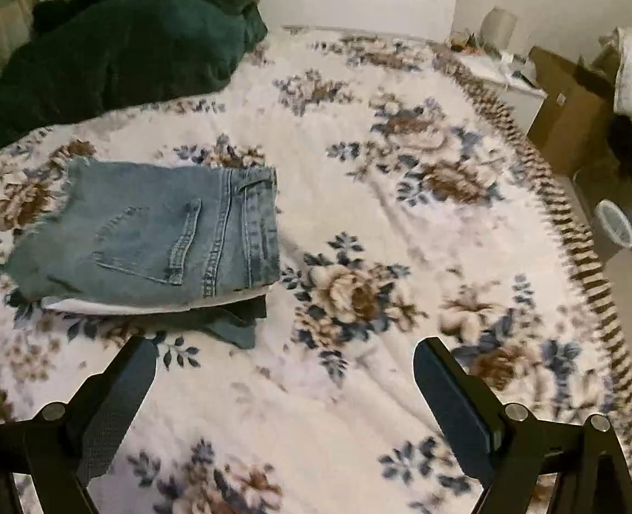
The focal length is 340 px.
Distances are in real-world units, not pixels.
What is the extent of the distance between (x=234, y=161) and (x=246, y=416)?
49.0 centimetres

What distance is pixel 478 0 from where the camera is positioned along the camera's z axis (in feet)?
3.804

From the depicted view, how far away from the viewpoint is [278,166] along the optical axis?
66.6 centimetres

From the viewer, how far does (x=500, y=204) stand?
0.671 m

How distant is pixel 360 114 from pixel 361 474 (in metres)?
0.771

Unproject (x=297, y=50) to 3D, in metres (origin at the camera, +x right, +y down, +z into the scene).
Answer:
(-0.050, -0.703, 1.004)

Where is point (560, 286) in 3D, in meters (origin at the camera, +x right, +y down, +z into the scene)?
(0.508, 0.066, 0.563)

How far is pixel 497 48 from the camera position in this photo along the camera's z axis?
132.2cm

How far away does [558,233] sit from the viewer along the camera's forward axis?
25.27 inches

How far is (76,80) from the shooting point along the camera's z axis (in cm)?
65.1

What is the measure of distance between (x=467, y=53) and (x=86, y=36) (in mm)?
1553

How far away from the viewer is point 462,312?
0.518m

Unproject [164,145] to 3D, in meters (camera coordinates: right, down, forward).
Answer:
(-0.333, -0.248, 0.669)

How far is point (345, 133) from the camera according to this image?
748mm

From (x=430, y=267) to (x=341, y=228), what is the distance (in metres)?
0.169

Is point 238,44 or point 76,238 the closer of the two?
point 76,238

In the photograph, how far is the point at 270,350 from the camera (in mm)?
452

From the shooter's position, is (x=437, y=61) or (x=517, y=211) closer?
(x=517, y=211)

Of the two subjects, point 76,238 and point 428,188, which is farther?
point 428,188

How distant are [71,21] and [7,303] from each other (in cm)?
88.3

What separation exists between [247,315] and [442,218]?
41.4 cm

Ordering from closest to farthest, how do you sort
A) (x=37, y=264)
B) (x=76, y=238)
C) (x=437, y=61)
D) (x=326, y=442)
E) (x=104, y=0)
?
(x=37, y=264) → (x=76, y=238) → (x=326, y=442) → (x=104, y=0) → (x=437, y=61)

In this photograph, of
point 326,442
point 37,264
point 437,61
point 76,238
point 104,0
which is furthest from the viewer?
point 437,61
